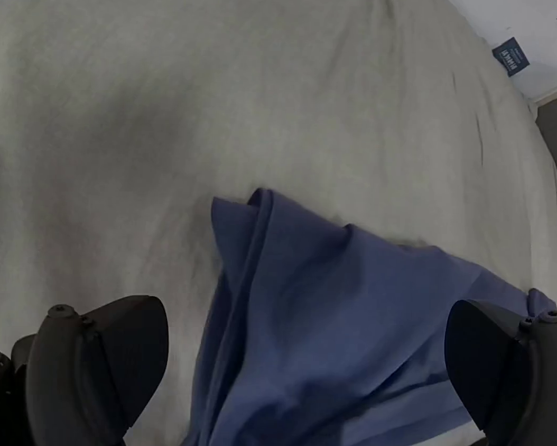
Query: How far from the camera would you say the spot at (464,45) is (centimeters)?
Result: 50.8 cm
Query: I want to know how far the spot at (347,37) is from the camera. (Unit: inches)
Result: 9.2 in
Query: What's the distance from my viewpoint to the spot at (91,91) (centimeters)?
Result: 11.8 cm
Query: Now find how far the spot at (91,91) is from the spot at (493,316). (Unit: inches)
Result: 7.3 in
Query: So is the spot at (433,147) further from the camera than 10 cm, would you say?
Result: yes
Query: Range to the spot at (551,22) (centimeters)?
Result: 63.1 cm
